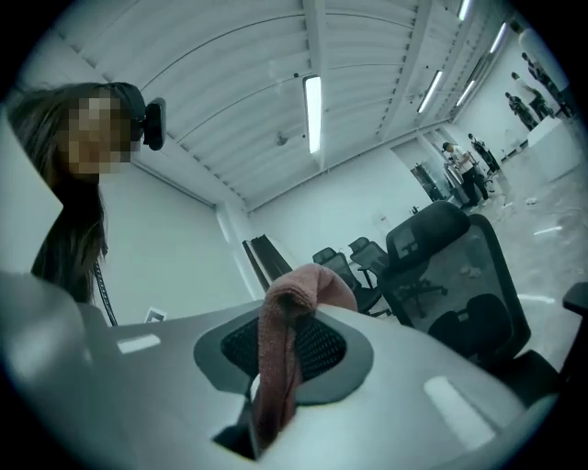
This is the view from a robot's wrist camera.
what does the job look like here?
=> handling a pinkish cloth, maybe moving or folding it
How far is point <299, 138> from me, looking through this camera?
=> 2.16 metres
Point <318, 224> or point <237, 173>, farther from camera?
=> Point <318, 224>
Quick one: point <330, 110> or the ceiling lamp at pixel <312, 110>, which is farther out from the camera?
=> Point <330, 110>
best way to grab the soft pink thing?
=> pinch a fold and lift gently
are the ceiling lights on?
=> yes, they're lit
What depth would a depth sensor at the camera report for point <254, 206>?
=> 3.15 metres
